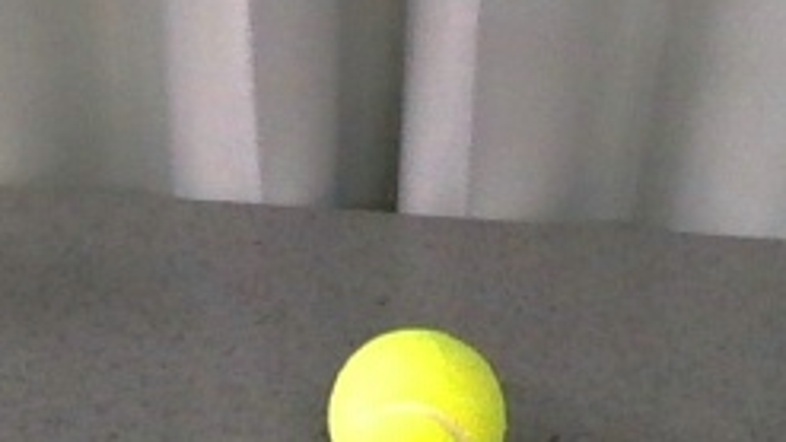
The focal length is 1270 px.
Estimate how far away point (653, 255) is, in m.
0.65
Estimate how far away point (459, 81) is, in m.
0.64
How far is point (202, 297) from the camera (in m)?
0.61
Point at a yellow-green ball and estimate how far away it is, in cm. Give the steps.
Location: (415, 408)
Edges: (329, 418), (504, 418)
Size in pixels = 504 - 329 = 175 px
Actual size: about 6.4 cm
Distance from the camera = focal length * actual size / size in pixels = 1270 * 6.4 / 175 = 46.4 cm
